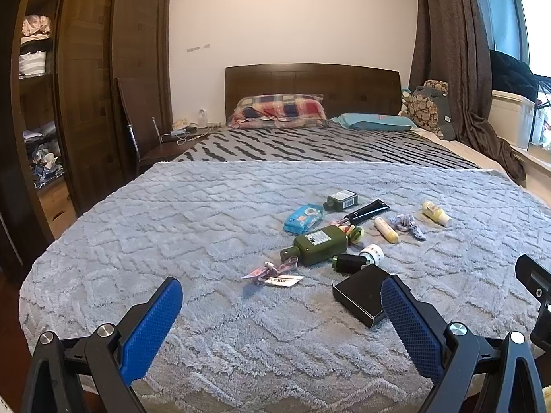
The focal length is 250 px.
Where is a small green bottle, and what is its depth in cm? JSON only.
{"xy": [317, 247], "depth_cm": 35.6}
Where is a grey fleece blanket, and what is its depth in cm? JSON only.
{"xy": [248, 359], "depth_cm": 22.3}
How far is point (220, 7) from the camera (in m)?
1.508
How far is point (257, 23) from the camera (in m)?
1.589
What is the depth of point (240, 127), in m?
1.535
